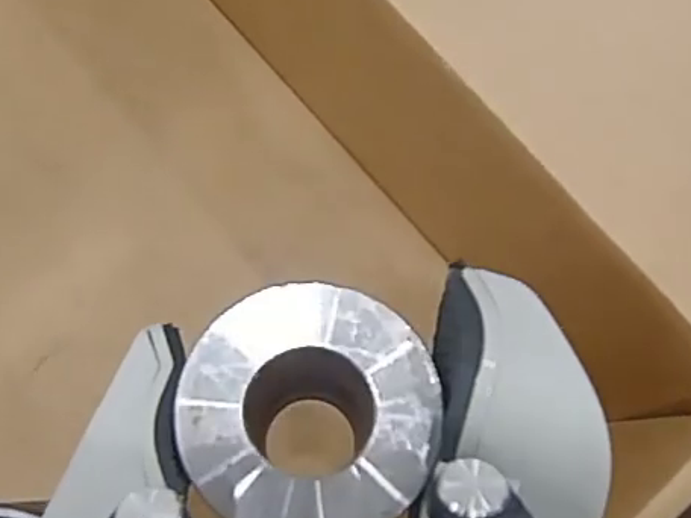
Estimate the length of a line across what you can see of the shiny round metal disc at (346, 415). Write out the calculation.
True size ≈ 3.9 cm
Endpoints: (175, 415), (440, 415)
Apparent size = 440 - 175 = 265 px
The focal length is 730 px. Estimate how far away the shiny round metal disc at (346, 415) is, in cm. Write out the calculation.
Depth = focal length · true size / apparent size = 730 · 3.9 / 265 = 10.7 cm
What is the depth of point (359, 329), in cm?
11.4
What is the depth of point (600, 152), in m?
0.150
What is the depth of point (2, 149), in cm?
21.5
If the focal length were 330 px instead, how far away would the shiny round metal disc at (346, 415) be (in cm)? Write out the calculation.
Depth = focal length · true size / apparent size = 330 · 3.9 / 265 = 4.9 cm
